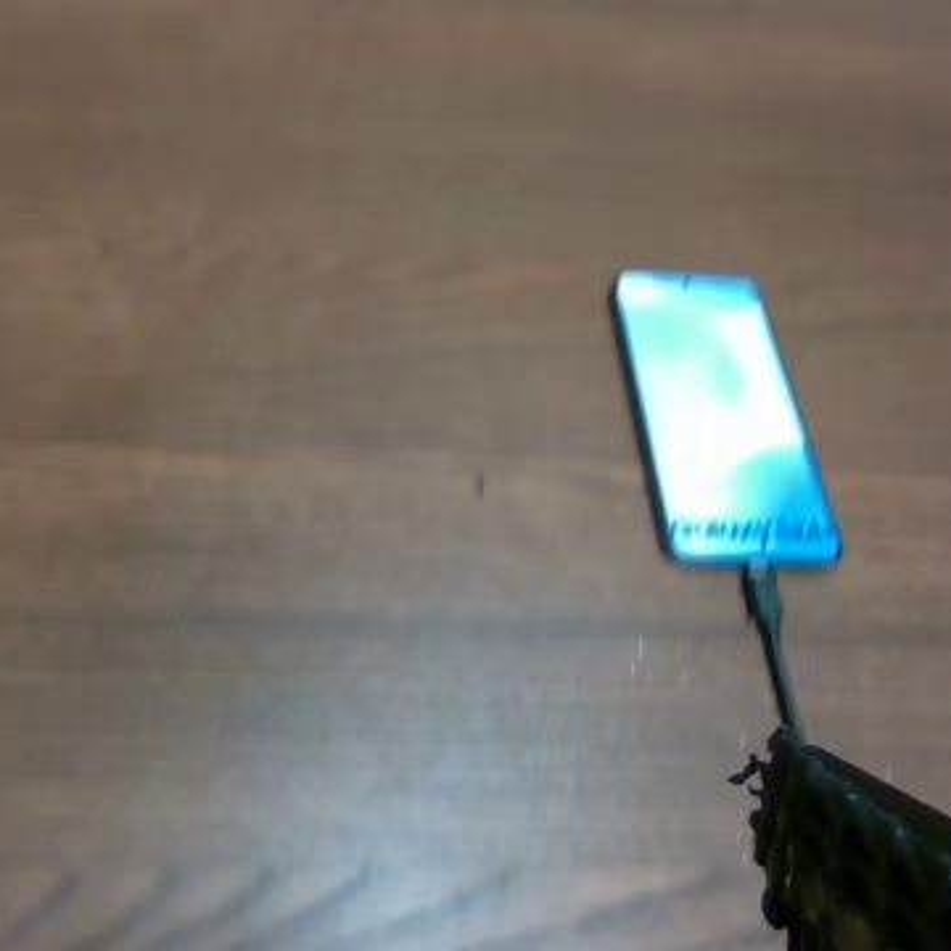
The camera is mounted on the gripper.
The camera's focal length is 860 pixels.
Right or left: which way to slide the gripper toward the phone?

right

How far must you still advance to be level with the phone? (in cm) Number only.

26.6

